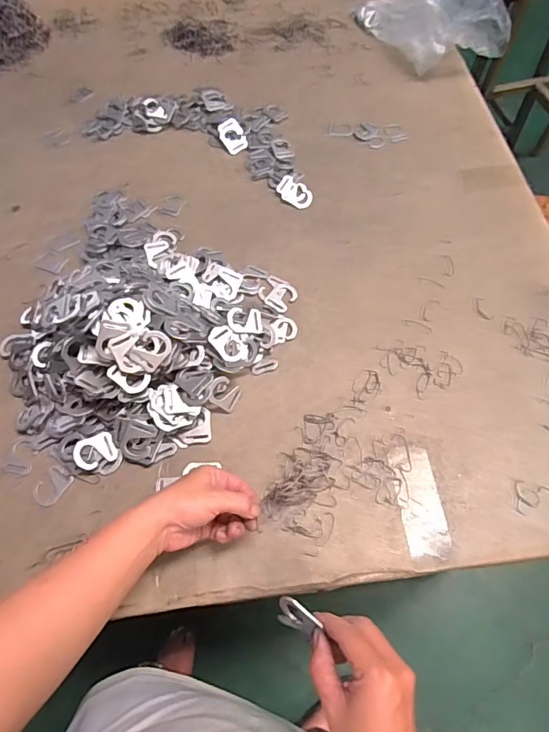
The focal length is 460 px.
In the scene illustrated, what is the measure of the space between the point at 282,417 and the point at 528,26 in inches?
65.08

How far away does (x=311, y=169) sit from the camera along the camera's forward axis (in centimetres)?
74.5

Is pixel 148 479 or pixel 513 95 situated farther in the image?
pixel 513 95

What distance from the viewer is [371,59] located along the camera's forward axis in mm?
874

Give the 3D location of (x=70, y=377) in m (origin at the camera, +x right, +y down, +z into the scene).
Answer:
(-0.237, 0.014, 0.534)

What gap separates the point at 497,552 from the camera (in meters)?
0.496

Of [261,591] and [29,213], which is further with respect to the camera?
[29,213]

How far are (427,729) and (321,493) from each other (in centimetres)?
90.0

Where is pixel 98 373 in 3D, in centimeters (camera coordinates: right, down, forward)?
(-20.3, 0.9, 53.0)

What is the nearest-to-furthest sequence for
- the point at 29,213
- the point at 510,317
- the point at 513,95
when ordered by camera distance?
the point at 510,317, the point at 29,213, the point at 513,95

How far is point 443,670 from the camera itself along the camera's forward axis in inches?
43.11

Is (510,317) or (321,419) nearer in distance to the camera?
(321,419)

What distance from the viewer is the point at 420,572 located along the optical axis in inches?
19.00

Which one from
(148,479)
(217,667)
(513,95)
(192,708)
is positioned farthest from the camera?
(513,95)

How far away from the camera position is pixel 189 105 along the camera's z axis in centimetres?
80.8

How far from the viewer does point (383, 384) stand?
1.904 ft

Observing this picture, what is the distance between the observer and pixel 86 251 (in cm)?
67.2

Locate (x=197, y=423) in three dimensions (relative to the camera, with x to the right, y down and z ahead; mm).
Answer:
(-92, 70, 553)

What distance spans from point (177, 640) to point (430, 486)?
84.4 cm

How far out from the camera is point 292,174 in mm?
738

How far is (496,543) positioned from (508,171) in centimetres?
56.3

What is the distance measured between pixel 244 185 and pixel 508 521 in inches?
23.71

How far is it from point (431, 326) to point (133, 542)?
1.466 ft
